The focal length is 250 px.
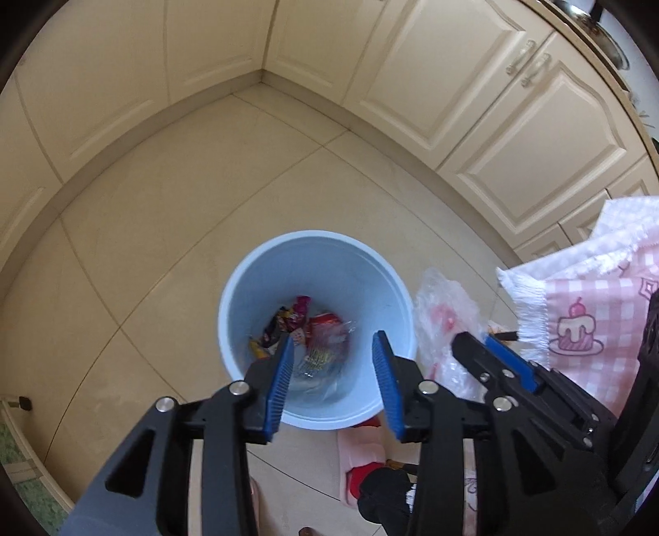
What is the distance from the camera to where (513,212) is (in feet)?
2.177

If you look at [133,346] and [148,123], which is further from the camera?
[148,123]

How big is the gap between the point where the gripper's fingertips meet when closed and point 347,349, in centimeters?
37.7

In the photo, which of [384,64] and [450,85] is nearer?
[450,85]

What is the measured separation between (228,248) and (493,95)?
80.4 centimetres

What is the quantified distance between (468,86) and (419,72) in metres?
0.148

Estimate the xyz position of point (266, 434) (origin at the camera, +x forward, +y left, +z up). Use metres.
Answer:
(0.064, 0.020, -0.047)

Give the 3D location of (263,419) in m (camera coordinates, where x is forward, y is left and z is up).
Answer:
(0.068, 0.021, -0.044)

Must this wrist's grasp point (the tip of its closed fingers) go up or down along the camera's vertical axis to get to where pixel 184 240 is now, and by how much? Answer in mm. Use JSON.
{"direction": "up", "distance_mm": 118}

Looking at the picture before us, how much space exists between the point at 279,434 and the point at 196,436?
46.4 cm

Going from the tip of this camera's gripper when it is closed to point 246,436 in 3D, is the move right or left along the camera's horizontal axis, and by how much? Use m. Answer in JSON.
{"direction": "left", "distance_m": 0.026}

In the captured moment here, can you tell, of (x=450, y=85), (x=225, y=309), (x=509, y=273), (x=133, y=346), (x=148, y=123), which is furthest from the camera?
(x=148, y=123)

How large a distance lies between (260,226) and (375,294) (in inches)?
13.96

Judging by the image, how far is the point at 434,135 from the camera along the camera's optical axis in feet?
2.163

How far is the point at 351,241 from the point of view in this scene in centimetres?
33.6

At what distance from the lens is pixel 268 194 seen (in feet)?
2.089

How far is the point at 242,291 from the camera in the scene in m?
0.300

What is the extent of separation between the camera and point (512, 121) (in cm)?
46.5

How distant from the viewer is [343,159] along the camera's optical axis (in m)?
0.767

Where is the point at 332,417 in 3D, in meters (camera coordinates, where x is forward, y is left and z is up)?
(0.261, 0.000, -0.162)

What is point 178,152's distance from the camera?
607mm

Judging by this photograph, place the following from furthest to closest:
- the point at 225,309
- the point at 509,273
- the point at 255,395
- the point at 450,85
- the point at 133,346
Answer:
the point at 450,85 > the point at 133,346 > the point at 509,273 > the point at 225,309 > the point at 255,395

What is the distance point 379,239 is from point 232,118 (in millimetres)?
657

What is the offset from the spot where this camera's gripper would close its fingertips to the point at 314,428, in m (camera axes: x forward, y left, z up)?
(0.110, 0.018, -0.130)

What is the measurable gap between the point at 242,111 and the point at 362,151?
46.7 centimetres

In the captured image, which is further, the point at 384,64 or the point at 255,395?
the point at 384,64

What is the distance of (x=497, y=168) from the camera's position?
0.603 metres
